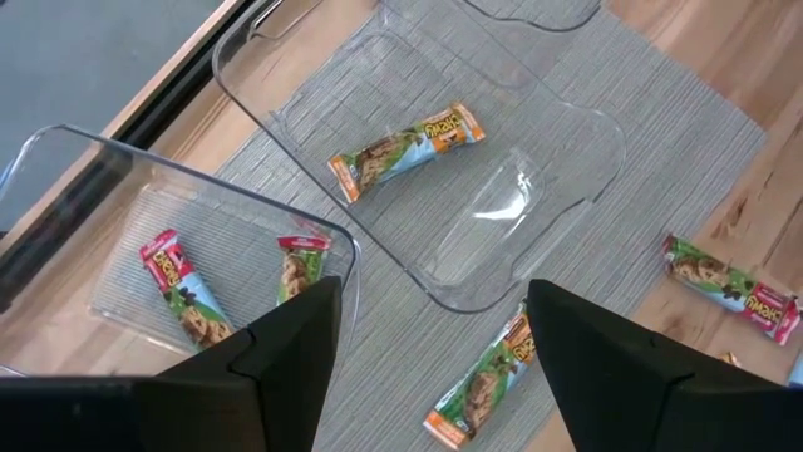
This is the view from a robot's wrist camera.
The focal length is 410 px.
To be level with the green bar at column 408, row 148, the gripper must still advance 0.255m.
